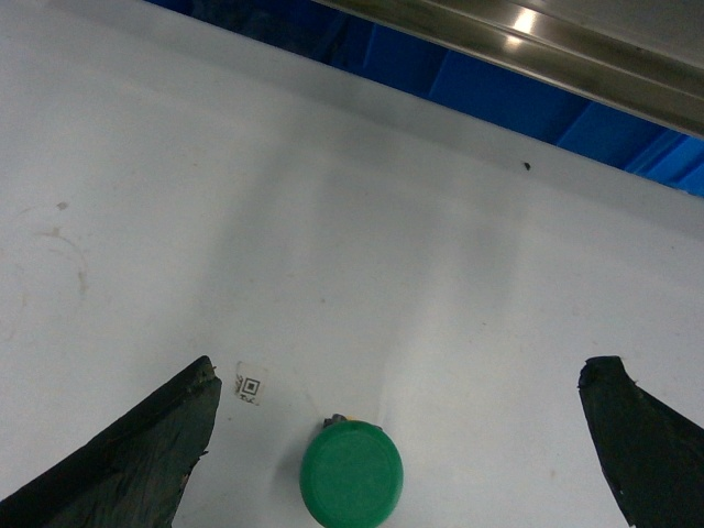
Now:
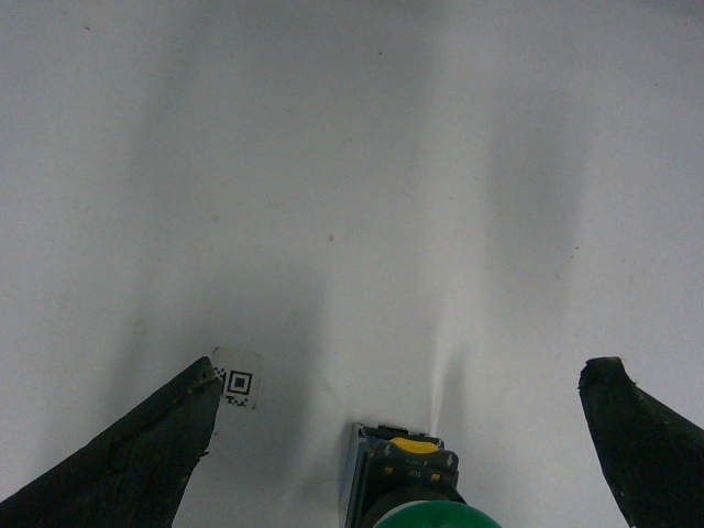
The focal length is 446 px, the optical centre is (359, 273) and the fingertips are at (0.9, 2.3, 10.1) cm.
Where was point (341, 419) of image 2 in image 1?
[314, 420]
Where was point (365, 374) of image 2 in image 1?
[335, 391]
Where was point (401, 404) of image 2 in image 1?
[356, 413]
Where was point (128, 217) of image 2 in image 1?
[196, 274]
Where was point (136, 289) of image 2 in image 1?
[193, 319]
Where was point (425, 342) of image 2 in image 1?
[378, 373]
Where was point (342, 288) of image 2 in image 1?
[326, 333]
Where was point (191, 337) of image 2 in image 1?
[224, 353]
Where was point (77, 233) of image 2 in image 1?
[163, 280]
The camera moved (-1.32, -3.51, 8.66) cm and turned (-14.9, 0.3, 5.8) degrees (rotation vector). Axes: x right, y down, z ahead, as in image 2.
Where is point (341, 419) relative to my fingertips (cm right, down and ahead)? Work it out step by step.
In image 1: (314, 420)
Lens distortion: small
Without the rotation = (314, 420) rotated by (14.9, -0.3, -5.8) degrees = (323, 303)
Parallax in y = 303 - 419 = -116 px
Pixels from centre = 303 - 273 = 30 px
Depth = (focal length × move down - pixels from centre × move ahead) / parallax = (446 × (-3.51) - 30 × 8.66) / (-116) = (-1565.46 - 259.8) / (-116) = -1825.26 / (-116) = 15.7 cm
Right of the camera = (x - centre x) × depth / focal length = (341 - 359) × 15.7 / 446 = -0.6 cm
Down from the camera = (y - centre y) × depth / focal length = (419 - 273) × 15.7 / 446 = 5.1 cm
Offset = (right, down, depth) - fingertips = (-0.6, 5.1, 15.7) - (0.9, 2.3, 10.1) = (-1.5, 2.8, 5.6) cm
Is that point where the fingertips would close? no
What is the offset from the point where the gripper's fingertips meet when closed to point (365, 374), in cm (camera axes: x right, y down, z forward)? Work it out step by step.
In image 1: (335, 391)
Lens distortion: small
Without the rotation = (335, 391) rotated by (14.9, -0.3, -5.8) degrees = (339, 274)
Parallax in y = 274 - 374 = -100 px
Pixels from centre = 274 - 273 = 1 px
Depth = (focal length × move down - pixels from centre × move ahead) / parallax = (446 × (-3.51) - 1 × 8.66) / (-100) = (-1565.46 - 8.66) / (-100) = -1574.12 / (-100) = 15.7 cm
Right of the camera = (x - centre x) × depth / focal length = (365 - 359) × 15.7 / 446 = 0.2 cm
Down from the camera = (y - centre y) × depth / focal length = (374 - 273) × 15.7 / 446 = 3.6 cm
Offset = (right, down, depth) - fingertips = (0.2, 3.6, 15.7) - (0.9, 2.3, 10.1) = (-0.7, 1.3, 5.6) cm
Is that point where the fingertips would close? no
